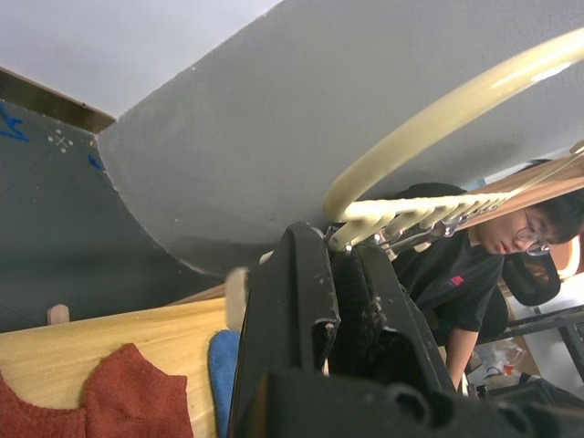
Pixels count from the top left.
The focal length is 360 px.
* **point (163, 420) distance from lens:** 12.2in
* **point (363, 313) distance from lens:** 2.6in
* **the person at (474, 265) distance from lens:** 37.2in
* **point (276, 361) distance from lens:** 2.2in
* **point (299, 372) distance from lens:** 2.0in
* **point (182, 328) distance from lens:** 15.3in
